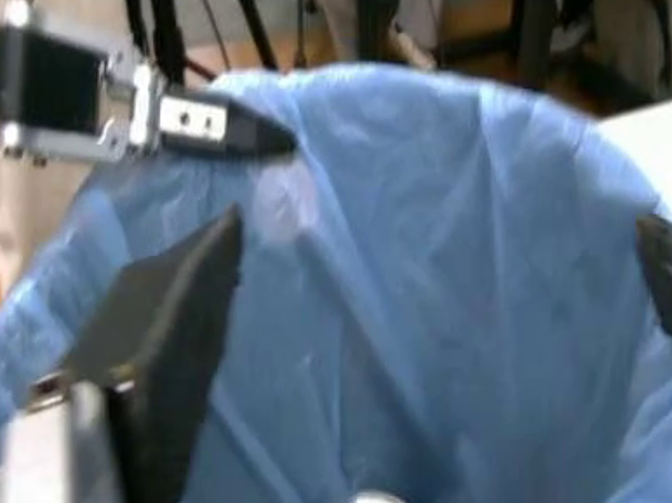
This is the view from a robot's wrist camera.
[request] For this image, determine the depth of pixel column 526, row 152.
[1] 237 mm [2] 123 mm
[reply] [1] 237 mm
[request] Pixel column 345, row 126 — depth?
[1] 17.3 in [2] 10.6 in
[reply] [2] 10.6 in
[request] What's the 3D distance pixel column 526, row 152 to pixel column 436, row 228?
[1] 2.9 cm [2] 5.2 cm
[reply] [2] 5.2 cm
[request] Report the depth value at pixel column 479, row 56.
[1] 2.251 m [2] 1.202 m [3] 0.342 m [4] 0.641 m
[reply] [1] 2.251 m
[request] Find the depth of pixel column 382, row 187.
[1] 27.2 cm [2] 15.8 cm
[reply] [1] 27.2 cm
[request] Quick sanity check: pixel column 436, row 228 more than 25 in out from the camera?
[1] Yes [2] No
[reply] [2] No
